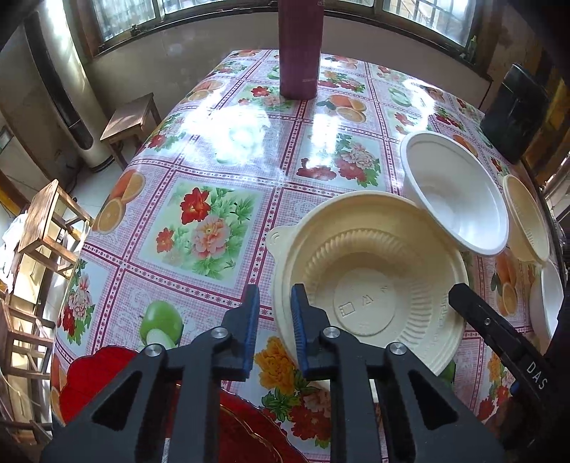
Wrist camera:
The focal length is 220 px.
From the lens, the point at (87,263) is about 16.8 centimeters away.
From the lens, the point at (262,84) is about 33.0 centimeters away.
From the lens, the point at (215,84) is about 32.5 centimeters away.
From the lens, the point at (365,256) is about 17.2 centimeters away.
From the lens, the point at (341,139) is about 25.2 centimeters away.
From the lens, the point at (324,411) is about 12.1 centimeters away.
